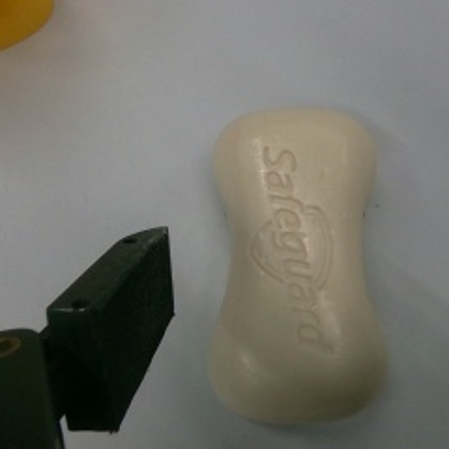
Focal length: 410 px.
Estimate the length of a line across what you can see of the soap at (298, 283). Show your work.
Physical size ≈ 8.9 cm
Opposite edges: (298, 109), (298, 423)
Size in the image = 423 - 109 = 314 px
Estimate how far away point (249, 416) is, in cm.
11.0
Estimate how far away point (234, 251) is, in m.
0.115
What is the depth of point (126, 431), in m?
0.129
